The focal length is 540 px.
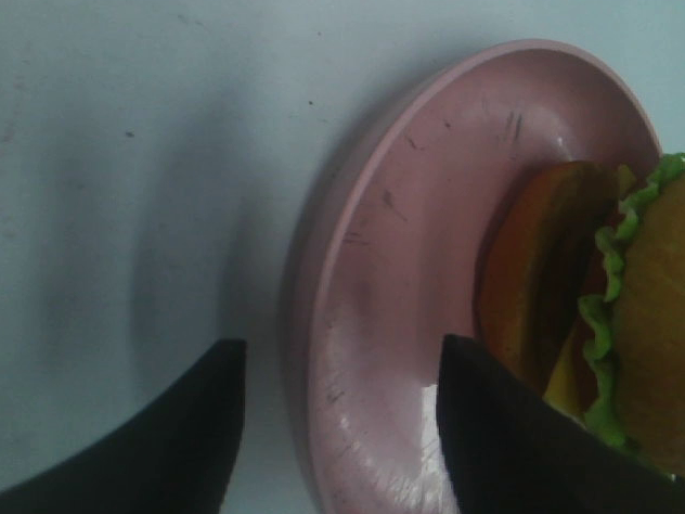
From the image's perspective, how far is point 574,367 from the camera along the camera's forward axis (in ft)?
0.555

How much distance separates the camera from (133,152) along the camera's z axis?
0.440ft

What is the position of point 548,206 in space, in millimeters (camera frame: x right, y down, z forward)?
(72, -18, 189)

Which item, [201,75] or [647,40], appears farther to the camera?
[647,40]

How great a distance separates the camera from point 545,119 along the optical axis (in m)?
0.212

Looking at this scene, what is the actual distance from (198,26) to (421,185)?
3.41 inches

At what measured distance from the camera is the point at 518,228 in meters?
0.194

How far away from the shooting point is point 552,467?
71 mm

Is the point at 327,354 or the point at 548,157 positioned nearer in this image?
the point at 327,354

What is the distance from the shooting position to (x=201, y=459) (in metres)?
0.088

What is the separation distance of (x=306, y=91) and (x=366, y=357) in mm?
87

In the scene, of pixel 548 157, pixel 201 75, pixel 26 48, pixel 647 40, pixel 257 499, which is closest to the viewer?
pixel 26 48

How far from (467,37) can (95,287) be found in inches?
6.20

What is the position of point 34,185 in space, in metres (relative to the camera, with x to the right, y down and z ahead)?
(-0.069, -0.016, 0.122)

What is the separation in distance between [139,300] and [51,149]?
42mm

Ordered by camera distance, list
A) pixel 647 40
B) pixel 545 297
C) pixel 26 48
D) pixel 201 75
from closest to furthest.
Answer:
1. pixel 26 48
2. pixel 201 75
3. pixel 545 297
4. pixel 647 40

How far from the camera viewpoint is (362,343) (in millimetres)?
178

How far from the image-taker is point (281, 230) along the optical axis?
0.161 m

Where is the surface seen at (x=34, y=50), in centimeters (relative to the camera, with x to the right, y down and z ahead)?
(-6.8, -4.6, 11.9)

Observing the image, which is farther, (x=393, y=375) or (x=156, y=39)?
(x=393, y=375)

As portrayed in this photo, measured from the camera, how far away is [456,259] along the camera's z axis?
7.90 inches

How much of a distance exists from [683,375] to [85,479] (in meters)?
0.150

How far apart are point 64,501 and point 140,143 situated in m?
0.093
